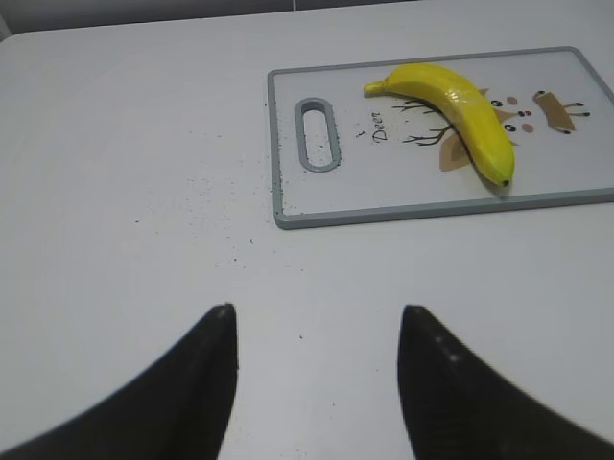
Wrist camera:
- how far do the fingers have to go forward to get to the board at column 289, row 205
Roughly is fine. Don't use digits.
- twenty-nine centimetres
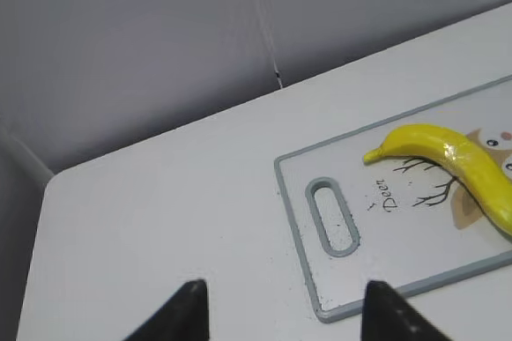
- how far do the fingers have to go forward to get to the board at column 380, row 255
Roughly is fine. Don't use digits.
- twenty-eight centimetres
